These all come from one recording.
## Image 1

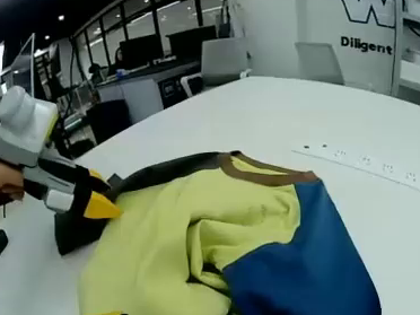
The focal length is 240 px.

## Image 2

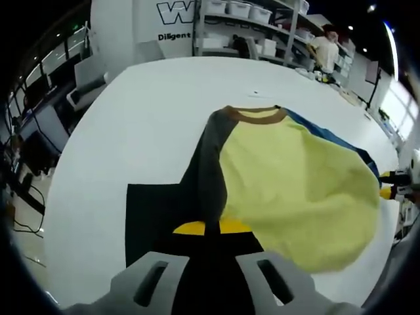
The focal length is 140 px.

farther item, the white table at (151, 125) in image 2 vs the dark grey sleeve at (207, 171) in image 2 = The white table.
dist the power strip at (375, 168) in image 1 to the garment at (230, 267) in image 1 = 11.5 in.
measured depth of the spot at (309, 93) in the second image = 17.3 in.
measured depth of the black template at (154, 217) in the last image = 5.0 in.
